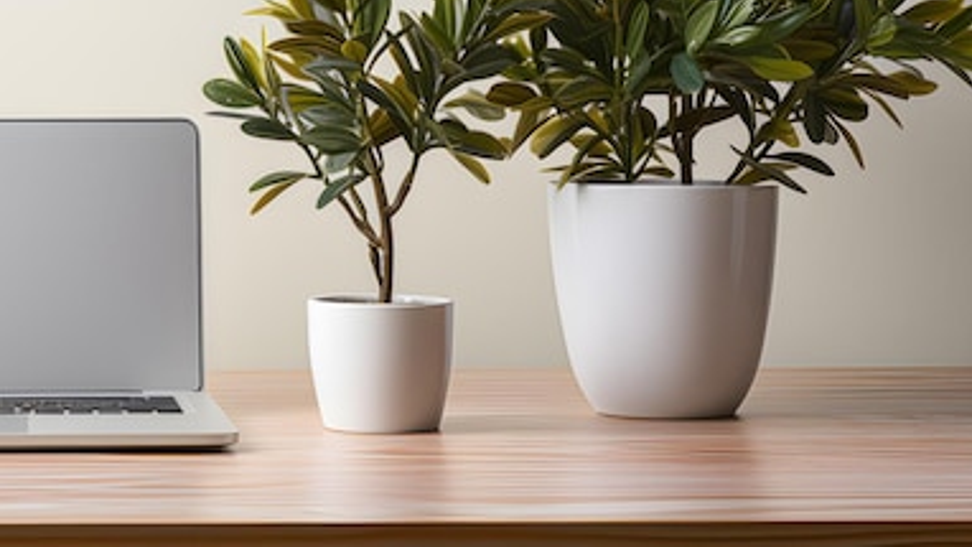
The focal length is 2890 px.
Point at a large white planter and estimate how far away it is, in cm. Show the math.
Location: (662, 293)
Edges: (655, 184), (675, 415)
Apparent size = sqrt((675 - 655)**2 + (415 - 184)**2) = 232 px
True size ~ 15.1 cm
Depth = focal length * true size / apparent size = 2890 * 15.1 / 232 = 188.1 cm
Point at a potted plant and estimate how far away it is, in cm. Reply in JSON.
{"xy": [362, 115], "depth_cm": 184.9}
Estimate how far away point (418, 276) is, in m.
2.171
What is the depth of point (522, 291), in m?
2.171
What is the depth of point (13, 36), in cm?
215.3
